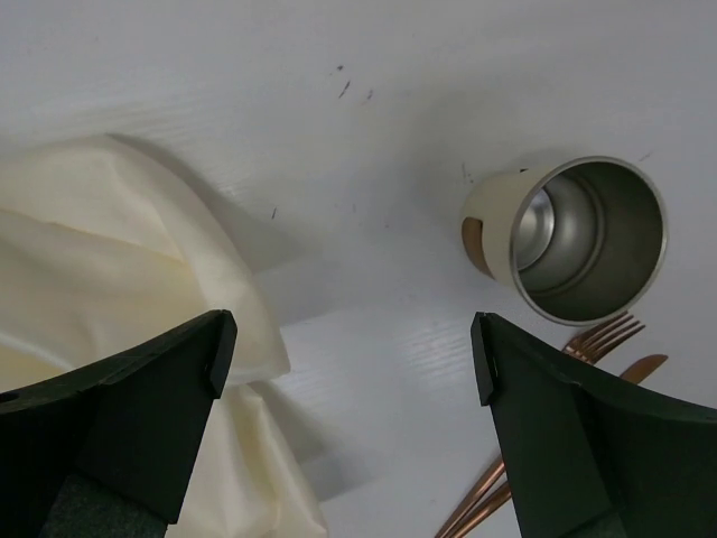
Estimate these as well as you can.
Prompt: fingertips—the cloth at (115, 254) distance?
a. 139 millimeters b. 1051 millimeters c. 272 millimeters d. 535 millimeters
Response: a

